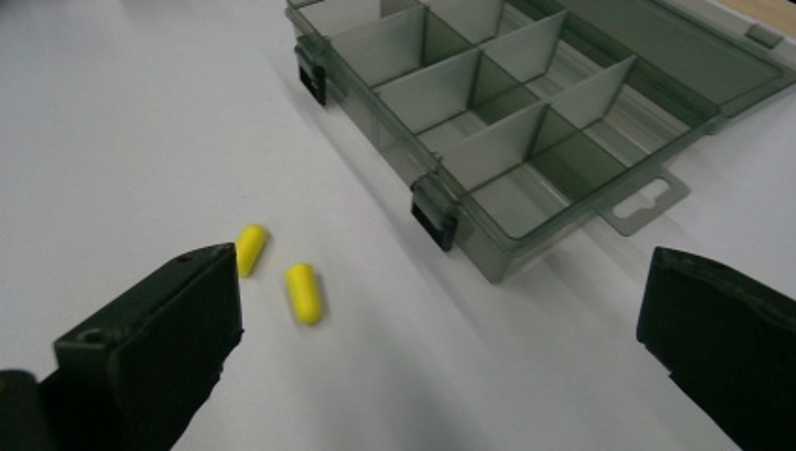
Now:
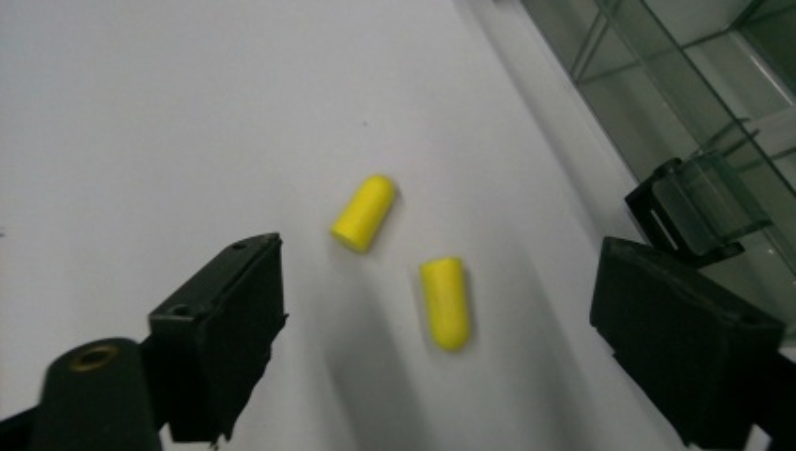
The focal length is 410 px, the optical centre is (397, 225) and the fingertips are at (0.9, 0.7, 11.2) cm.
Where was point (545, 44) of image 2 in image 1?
[359, 131]
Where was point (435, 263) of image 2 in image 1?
[292, 268]
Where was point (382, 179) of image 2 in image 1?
[254, 225]
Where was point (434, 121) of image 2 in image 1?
[291, 186]
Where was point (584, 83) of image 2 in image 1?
[384, 151]
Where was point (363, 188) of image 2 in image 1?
[242, 233]
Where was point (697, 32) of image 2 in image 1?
[448, 113]
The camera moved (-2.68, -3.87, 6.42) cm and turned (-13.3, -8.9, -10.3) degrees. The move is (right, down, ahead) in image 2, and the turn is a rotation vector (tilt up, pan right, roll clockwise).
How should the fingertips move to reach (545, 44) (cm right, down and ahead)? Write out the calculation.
Match in image 1: (359, 131)
Lens distortion: small
Corrected for the turn = (359, 131) rotated by (13.3, 8.9, 10.3) degrees = (450, 23)
Shift in x = 450 - 545 = -95 px
Pixels from centre = 450 - 397 = 53 px
Depth = (focal length * move right - pixels from centre * move ahead) / shift = (410 * (-2.68) - 53 * 6.42) / (-95) = (-1098.8 - 340.26) / (-95) = -1439.06 / (-95) = 15.1 cm
Right of the camera = (x - centre x) * depth / focal length = (545 - 397) * 15.1 / 410 = 5.5 cm
Down from the camera = (y - centre y) * depth / focal length = (44 - 225) * 15.1 / 410 = -6.7 cm
From the fingertips = (right, down, depth) - fingertips = (5.5, -6.7, 15.1) - (0.9, 0.7, 11.2) = (4.6, -7.4, 3.9) cm
Would closing now pinch that exact spot? no
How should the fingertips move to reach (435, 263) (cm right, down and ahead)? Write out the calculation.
Match in image 1: (292, 268)
Lens distortion: small
Corrected for the turn = (292, 268) rotated by (13.3, 8.9, 10.3) degrees = (360, 159)
Shift in y = 159 - 263 = -104 px
Pixels from centre = 159 - 225 = -66 px
Depth = (focal length * move down - pixels from centre * move ahead) / shift = (410 * (-3.87) - (-66) * 6.42) / (-104) = (-1586.7 - (-423.72)) / (-104) = -1162.98 / (-104) = 11.2 cm
Right of the camera = (x - centre x) * depth / focal length = (435 - 397) * 11.2 / 410 = 1.0 cm
Down from the camera = (y - centre y) * depth / focal length = (263 - 225) * 11.2 / 410 = 1.0 cm
From the fingertips = (right, down, depth) - fingertips = (1.0, 1.0, 11.2) - (0.9, 0.7, 11.2) = (0.1, 0.3, 0.0) cm
Would closing now pinch that exact spot? yes
